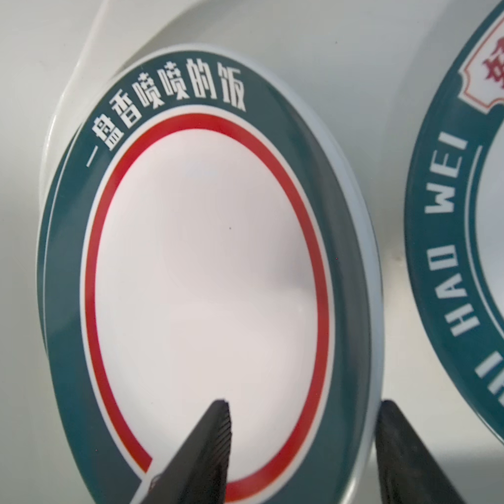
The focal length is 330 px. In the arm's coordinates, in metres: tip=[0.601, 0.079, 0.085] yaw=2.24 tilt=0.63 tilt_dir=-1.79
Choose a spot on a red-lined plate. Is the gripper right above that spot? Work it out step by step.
Red-lined plate: at (207, 269)
Spot straight below the gripper: (324, 385)
Gap right in the image ~ -0.065 m
Gap up in the image ~ 0.032 m
Image right, in the arm's axes = (cos(yaw), sin(yaw)) = (cos(2.24), sin(2.24)) = (-0.620, 0.784)
Image up, in the arm's axes = (-sin(yaw), cos(yaw)) = (-0.784, -0.620)
Move = gap right * image right + gap up * image up = -0.065 * (-0.620, 0.784) + 0.032 * (-0.784, -0.620) = (0.015, -0.071) m
Goal = tip + move = (0.601, 0.079) + (0.015, -0.071) = (0.616, 0.008) m
Length of the move = sqrt(0.015**2 + (-0.071)**2) = 0.073 m
Lined up (within 0.02 m)? 0.073 >= 0.02, so no
